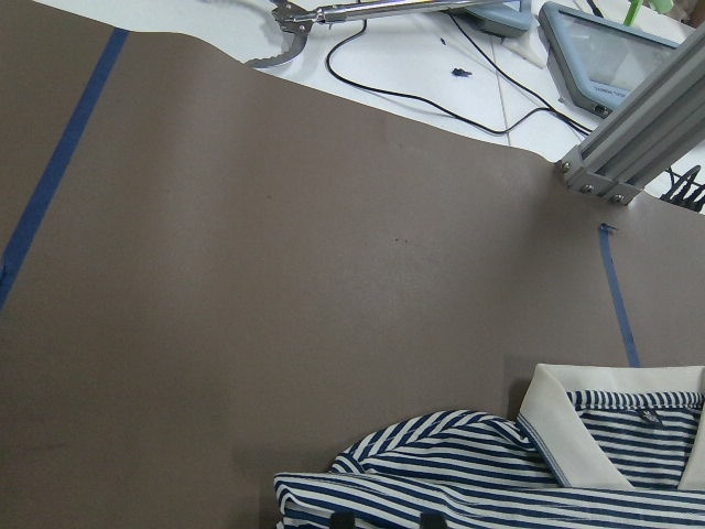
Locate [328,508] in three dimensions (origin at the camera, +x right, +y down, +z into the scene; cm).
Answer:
(-1.0, 10.4, 22.1)

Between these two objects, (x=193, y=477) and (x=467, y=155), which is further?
(x=467, y=155)

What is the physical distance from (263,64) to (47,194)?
1.047 ft

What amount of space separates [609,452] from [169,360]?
0.893 ft

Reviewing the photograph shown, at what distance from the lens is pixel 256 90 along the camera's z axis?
0.378 meters

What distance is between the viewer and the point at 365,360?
0.979 feet

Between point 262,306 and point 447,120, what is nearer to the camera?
point 262,306

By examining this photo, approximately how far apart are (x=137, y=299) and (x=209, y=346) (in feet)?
0.150

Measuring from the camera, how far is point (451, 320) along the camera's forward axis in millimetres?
335

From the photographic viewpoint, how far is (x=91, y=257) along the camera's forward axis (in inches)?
10.78

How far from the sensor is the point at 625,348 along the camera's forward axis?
0.377 meters

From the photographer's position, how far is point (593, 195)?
44.6 cm

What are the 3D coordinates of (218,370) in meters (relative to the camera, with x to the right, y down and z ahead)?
(-0.070, 0.054, 0.266)

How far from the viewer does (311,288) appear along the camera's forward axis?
1.018ft

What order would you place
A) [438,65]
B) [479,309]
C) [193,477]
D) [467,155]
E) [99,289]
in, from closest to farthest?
[193,477], [99,289], [479,309], [467,155], [438,65]

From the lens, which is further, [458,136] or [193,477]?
[458,136]

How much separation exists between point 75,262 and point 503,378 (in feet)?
0.853

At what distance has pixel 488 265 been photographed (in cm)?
37.0

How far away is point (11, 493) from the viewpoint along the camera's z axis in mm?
211

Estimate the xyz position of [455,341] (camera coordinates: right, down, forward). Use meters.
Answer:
(0.066, 0.047, 0.328)

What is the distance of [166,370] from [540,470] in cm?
21.8

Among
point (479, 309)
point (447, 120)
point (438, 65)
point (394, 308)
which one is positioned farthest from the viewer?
point (438, 65)

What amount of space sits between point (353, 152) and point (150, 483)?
0.832 feet
